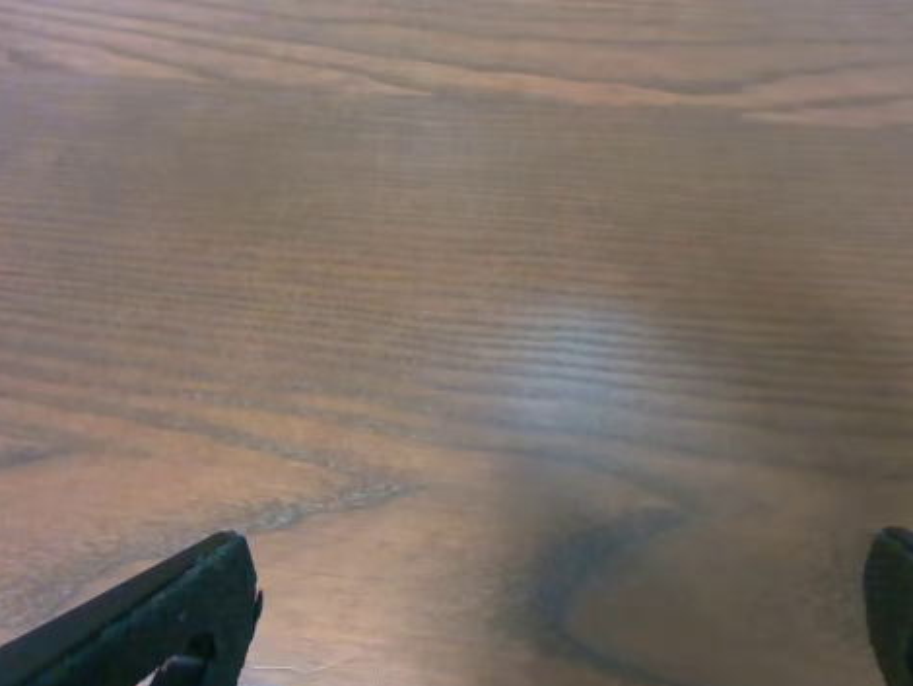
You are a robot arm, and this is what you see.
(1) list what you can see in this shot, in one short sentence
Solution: just a brown surface with visible grain and two dark gripper fingers at the bottom corners.
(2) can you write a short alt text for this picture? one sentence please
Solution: a robot gripper's view of a bare brown wood-grain surface, with its dark fingertips poking in from below.
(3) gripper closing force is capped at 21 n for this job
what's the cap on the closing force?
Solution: 21 n
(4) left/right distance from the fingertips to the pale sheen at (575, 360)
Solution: 0.8 centimeters to the right
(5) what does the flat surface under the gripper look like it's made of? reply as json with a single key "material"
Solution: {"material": "wood"}
